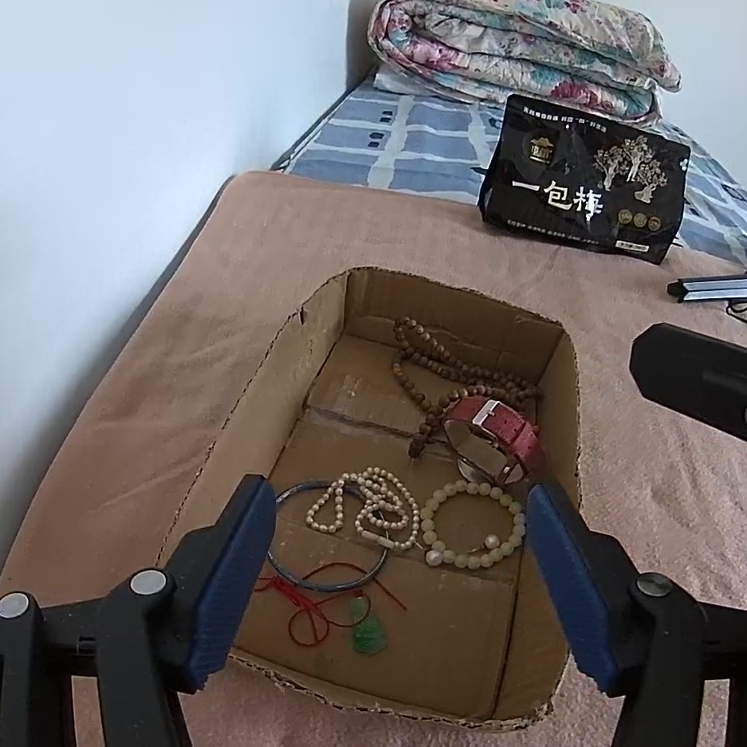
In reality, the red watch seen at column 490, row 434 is 6.2cm wide.
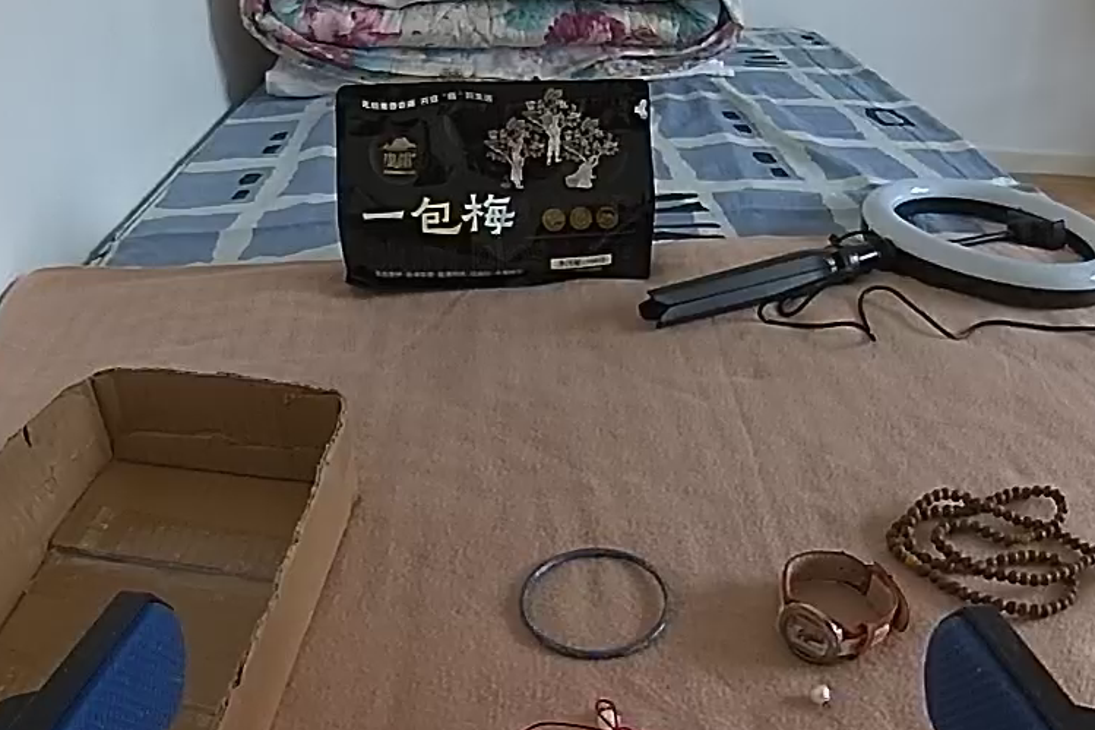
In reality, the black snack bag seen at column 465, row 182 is 14.9cm wide.
